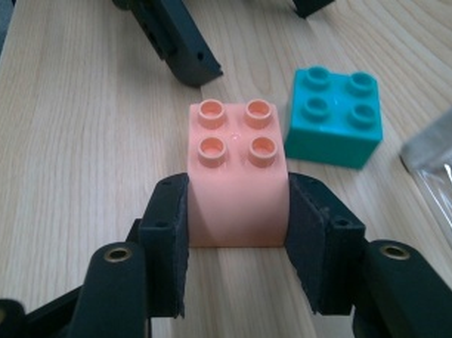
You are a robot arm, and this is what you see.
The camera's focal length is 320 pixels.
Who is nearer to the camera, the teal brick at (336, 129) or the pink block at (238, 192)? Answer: The pink block
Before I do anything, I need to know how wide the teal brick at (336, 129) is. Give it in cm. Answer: 3.0 cm
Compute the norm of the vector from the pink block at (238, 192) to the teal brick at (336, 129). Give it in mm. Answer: 47 mm
